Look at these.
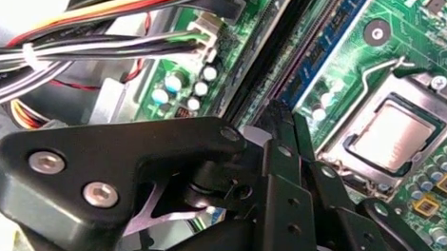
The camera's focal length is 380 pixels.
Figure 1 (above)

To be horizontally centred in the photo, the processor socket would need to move left.
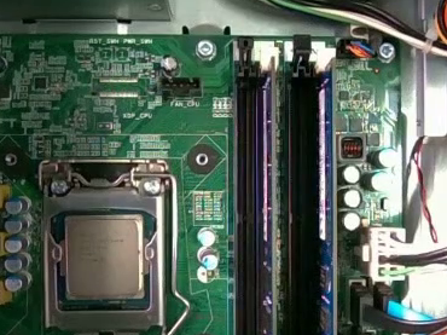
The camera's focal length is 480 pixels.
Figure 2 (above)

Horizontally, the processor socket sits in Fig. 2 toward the left.
